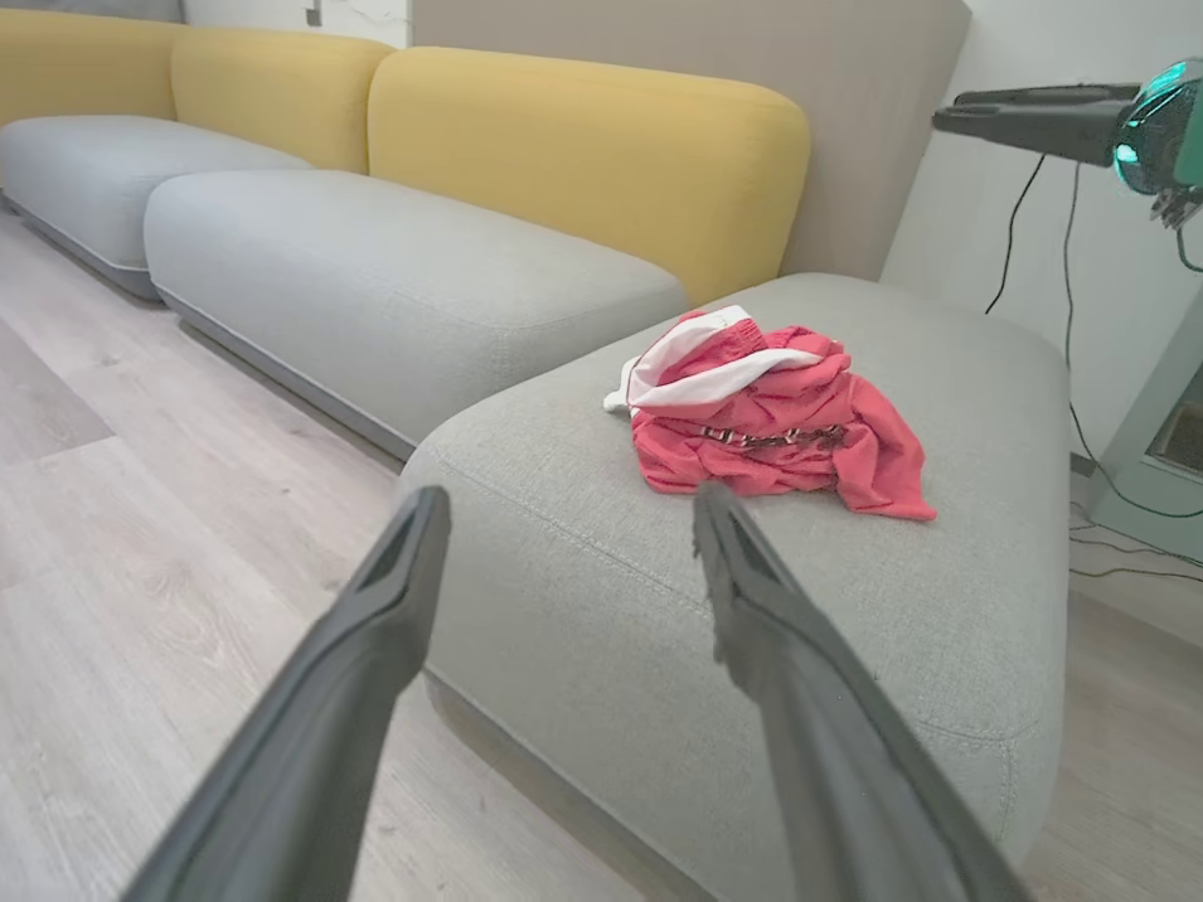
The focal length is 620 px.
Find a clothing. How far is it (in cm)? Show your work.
Pixel: (784, 425)
Edge pixels: (617, 390), (903, 421)
Apparent size = √((903 - 617)² + (421 - 390)²) = 288 px
Actual size ≈ 22.7 cm
Depth = focal length × actual size / apparent size = 620 × 22.7 / 288 = 48.9 cm
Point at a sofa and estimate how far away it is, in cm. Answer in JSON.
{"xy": [592, 158], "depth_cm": 132.5}
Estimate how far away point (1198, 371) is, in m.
1.103
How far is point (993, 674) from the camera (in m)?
0.392
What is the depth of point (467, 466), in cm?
54.9
